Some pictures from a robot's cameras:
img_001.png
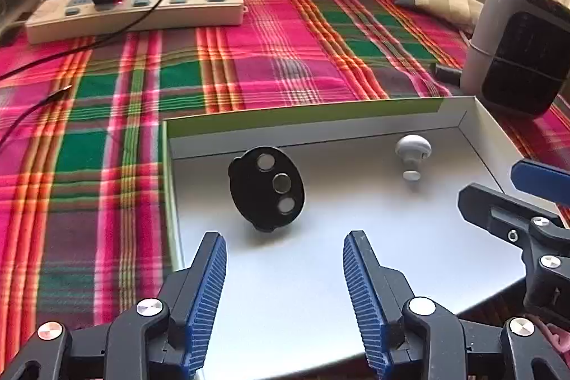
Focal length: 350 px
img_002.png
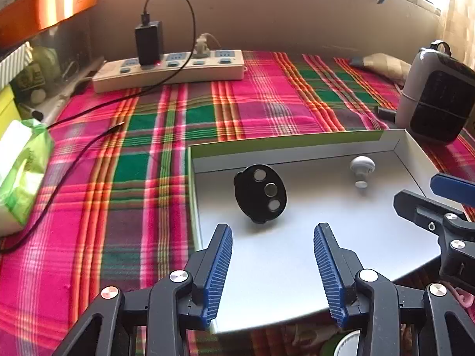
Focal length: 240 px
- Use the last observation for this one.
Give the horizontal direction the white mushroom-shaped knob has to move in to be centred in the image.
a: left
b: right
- a
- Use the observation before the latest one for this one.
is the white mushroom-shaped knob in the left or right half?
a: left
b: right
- b
